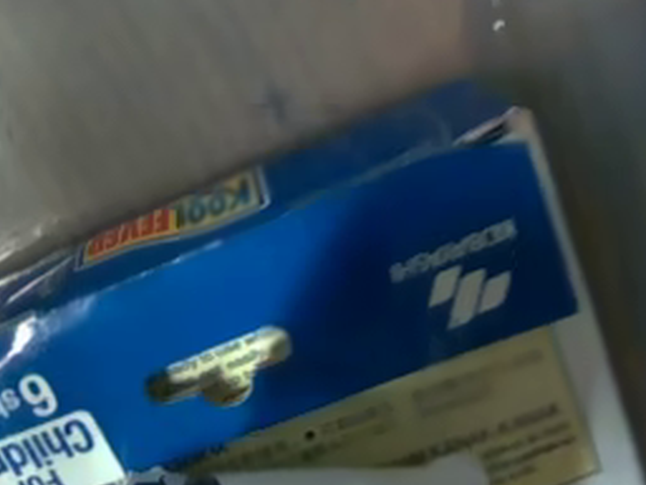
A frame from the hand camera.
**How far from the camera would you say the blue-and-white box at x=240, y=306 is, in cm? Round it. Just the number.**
11

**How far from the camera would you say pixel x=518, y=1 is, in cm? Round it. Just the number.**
14

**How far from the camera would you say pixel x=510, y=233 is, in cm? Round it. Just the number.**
12

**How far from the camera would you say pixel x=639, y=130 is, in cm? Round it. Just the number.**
15

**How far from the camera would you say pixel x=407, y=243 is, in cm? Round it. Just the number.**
11

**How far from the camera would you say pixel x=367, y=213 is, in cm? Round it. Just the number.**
11

